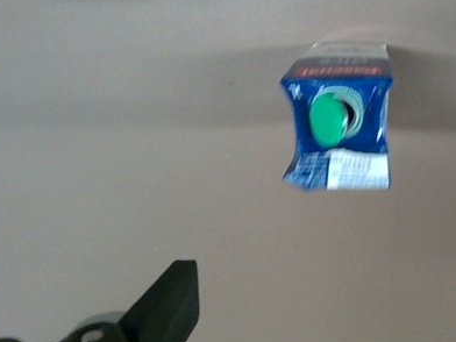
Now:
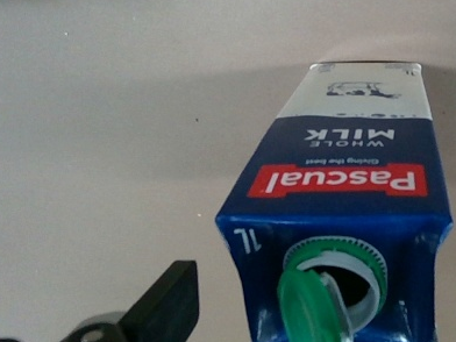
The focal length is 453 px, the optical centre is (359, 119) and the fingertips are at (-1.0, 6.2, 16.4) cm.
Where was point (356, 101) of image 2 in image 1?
[345, 52]
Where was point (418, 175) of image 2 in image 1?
[378, 68]
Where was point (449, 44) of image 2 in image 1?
[406, 33]
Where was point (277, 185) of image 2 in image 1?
[309, 73]
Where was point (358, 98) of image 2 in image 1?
[346, 51]
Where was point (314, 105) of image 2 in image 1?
[319, 55]
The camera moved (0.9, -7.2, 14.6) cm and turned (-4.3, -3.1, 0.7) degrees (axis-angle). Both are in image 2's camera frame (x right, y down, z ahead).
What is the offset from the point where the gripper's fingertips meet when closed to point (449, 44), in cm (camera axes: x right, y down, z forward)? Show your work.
Same point in image 1: (406, 33)
Lens distortion: small
With the camera's turn undone = (406, 33) rotated by (4.3, 3.1, -0.7) degrees = (431, -4)
Shift in y = -4 - 44 = -48 px
Pixels from centre = -4 - 119 = -123 px
Depth = (focal length * move down - pixels from centre * move ahead) / shift = (453 * (-7.2) - (-123) * 14.6) / (-48) = (-3261.6 - (-1795.8)) / (-48) = -1465.8 / (-48) = 30.5 cm
Right of the camera = (x - centre x) * depth / focal length = (449 - 359) * 30.5 / 453 = 6.1 cm
Down from the camera = (y - centre y) * depth / focal length = (44 - 119) * 30.5 / 453 = -5.0 cm
From the fingertips = (right, down, depth) - fingertips = (6.1, -5.0, 30.5) - (-1.0, 6.2, 16.4) = (7.1, -11.2, 14.1) cm
Between the fingers? no
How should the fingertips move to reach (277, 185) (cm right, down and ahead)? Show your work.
Same point in image 1: (309, 73)
Lens distortion: small
With the camera's turn undone = (309, 73) rotated by (4.3, 3.1, -0.7) degrees = (333, 39)
Shift in y = 39 - 185 = -146 px
Pixels from centre = 39 - 119 = -80 px
Depth = (focal length * move down - pixels from centre * move ahead) / shift = (453 * (-7.2) - (-80) * 14.6) / (-146) = (-3261.6 - (-1168)) / (-146) = -2093.6 / (-146) = 14.3 cm
Right of the camera = (x - centre x) * depth / focal length = (277 - 359) * 14.3 / 453 = -2.6 cm
Down from the camera = (y - centre y) * depth / focal length = (185 - 119) * 14.3 / 453 = 2.1 cm
From the fingertips = (right, down, depth) - fingertips = (-2.6, 2.1, 14.3) - (-1.0, 6.2, 16.4) = (-1.6, -4.1, -2.1) cm
Between the fingers? no
